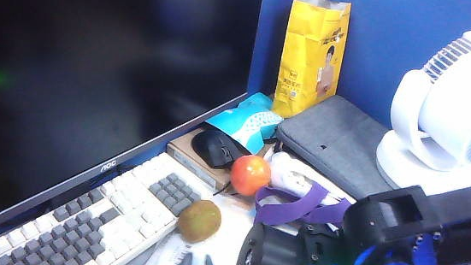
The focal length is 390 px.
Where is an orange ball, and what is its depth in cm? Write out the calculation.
Location: (250, 174)
Edge pixels: (250, 155), (250, 195)
Apparent size = 195 - 155 = 40 px
Actual size ≈ 7.3 cm
Distance from the camera = focal length · actual size / apparent size = 390 · 7.3 / 40 = 71.2 cm
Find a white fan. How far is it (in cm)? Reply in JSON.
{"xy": [445, 133], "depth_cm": 64.6}
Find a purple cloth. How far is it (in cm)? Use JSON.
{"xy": [307, 209], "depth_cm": 65.2}
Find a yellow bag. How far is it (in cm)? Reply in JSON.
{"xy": [316, 33], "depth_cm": 84.0}
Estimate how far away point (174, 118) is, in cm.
59.3
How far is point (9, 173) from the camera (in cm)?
40.8
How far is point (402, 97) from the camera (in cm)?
68.9
